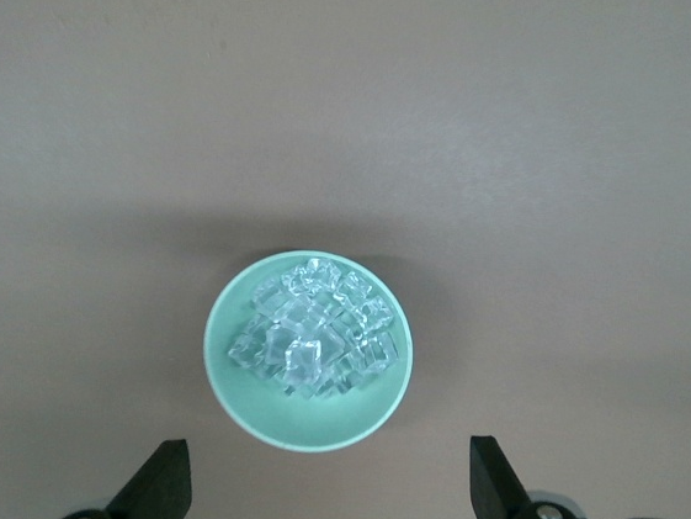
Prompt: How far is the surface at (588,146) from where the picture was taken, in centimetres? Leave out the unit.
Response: 32.4

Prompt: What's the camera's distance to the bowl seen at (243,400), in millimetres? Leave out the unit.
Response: 326

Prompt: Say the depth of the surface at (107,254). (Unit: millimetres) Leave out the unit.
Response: 359

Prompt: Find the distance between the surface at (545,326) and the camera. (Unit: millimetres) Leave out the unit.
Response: 342

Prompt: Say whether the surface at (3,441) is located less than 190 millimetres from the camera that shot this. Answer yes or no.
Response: No

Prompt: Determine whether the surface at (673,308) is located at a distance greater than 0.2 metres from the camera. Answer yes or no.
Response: Yes

